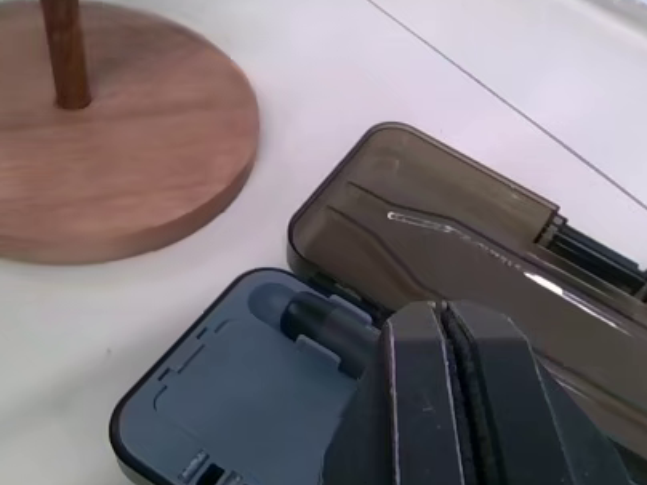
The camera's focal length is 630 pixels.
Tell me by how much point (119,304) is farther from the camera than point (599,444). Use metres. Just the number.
0.151
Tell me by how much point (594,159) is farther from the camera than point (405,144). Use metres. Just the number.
0.049
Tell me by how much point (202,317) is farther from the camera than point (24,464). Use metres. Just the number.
0.029
